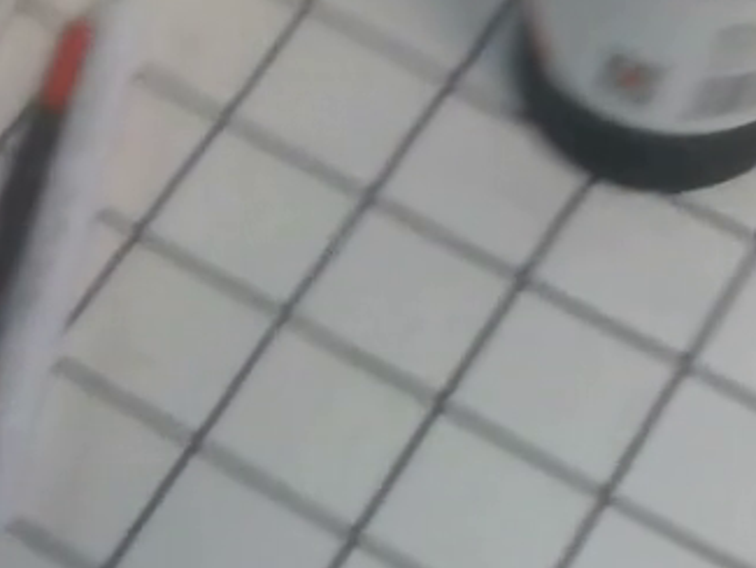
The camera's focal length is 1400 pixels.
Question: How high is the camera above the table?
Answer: 33.1 centimetres.

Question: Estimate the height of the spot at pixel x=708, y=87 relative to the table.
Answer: 4.4 centimetres.

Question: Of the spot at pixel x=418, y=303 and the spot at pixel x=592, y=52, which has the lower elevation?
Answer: The spot at pixel x=418, y=303.

